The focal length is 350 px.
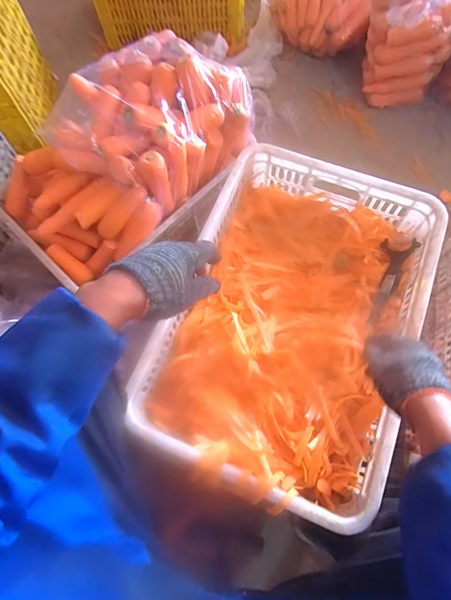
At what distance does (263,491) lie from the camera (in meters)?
0.514

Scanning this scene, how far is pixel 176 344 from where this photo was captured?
0.670 m

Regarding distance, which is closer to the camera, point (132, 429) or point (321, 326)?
point (132, 429)

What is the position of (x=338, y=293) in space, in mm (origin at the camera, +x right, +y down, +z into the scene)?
(229, -14, 713)

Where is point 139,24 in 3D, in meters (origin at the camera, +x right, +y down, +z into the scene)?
(-0.311, -0.992, 1.265)

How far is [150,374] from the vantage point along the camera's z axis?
611 mm

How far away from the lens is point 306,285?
0.739m

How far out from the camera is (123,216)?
26.85 inches

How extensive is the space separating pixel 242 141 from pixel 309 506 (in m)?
0.704

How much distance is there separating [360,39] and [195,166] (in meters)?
0.922

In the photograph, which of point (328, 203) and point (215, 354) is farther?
point (328, 203)

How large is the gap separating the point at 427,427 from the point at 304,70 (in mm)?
1331

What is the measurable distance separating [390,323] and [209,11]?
4.030 feet

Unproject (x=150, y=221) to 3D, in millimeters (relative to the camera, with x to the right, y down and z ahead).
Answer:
(-148, -154, 691)

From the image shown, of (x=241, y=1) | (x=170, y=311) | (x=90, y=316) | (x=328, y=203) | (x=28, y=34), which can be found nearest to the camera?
(x=90, y=316)

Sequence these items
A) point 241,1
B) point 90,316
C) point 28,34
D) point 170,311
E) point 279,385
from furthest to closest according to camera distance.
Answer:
1. point 241,1
2. point 28,34
3. point 279,385
4. point 170,311
5. point 90,316

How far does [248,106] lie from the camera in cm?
69.7

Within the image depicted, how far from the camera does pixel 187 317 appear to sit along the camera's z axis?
69.2cm

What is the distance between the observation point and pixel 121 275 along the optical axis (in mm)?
342

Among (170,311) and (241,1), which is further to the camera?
(241,1)

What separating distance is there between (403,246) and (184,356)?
1.637 feet

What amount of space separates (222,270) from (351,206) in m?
0.313

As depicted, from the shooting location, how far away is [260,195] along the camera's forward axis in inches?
31.88
